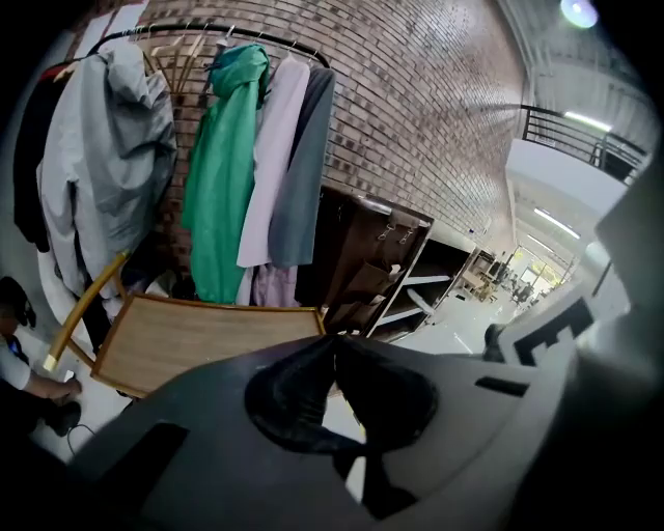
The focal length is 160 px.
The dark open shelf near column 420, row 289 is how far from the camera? around 51.3 in
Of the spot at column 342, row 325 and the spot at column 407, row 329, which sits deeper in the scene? the spot at column 407, row 329
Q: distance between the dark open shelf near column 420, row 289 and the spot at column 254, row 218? around 55.9 in
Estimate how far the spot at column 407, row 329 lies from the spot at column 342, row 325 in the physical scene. around 38.4 in
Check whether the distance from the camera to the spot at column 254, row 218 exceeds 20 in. no
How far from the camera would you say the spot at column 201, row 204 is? around 11.0 in
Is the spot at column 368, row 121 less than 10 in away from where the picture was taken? no
